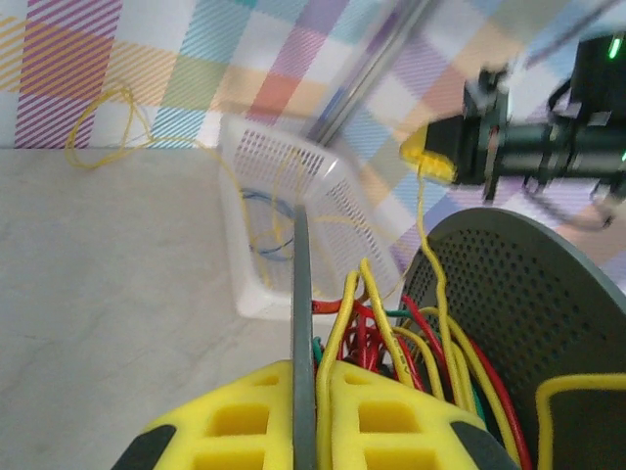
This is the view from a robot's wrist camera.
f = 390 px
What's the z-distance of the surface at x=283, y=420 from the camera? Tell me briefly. Approximately 6.5cm.
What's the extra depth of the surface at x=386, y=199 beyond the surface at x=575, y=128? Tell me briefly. The surface at x=386, y=199 sits 51.9cm further back.
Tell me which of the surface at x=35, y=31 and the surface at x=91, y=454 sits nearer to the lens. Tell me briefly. The surface at x=91, y=454.
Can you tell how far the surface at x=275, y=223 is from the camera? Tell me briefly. Somewhere near 65.5cm.
